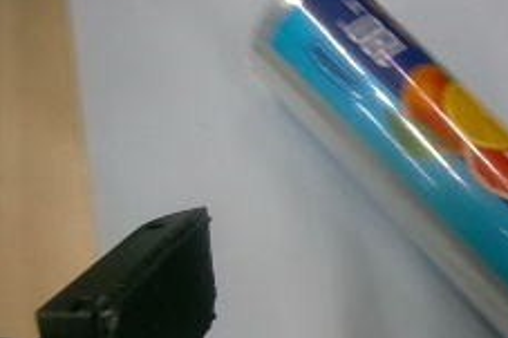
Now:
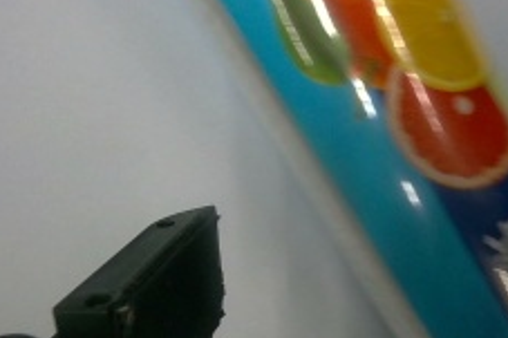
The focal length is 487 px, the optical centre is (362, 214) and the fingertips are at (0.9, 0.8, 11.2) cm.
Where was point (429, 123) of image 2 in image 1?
[492, 167]
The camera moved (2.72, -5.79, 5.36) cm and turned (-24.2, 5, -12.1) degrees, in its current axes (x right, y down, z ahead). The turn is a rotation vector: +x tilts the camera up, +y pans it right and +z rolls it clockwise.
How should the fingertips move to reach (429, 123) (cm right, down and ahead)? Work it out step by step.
In image 1: (492, 167)
Lens distortion: small
Without the rotation = (492, 167) rotated by (24.2, -5, 12.1) degrees = (492, -29)
Disparity in y = -29 - 123 = -152 px
Pixels from centre = -29 - 214 = -243 px
Depth = (focal length × move down - pixels from centre × move ahead) / disparity = (487 × (-5.79) - (-243) × 5.36) / (-152) = (-2819.73 - (-1302.48)) / (-152) = -1517.25 / (-152) = 10.0 cm
Right of the camera = (x - centre x) × depth / focal length = (429 - 362) × 10.0 / 487 = 1.4 cm
Down from the camera = (y - centre y) × depth / focal length = (123 - 214) × 10.0 / 487 = -1.9 cm
From the fingertips = (right, down, depth) - fingertips = (1.4, -1.9, 10.0) - (0.9, 0.8, 11.2) = (0.5, -2.7, -1.2) cm
If I closed now, would that point be between the fingertips? no
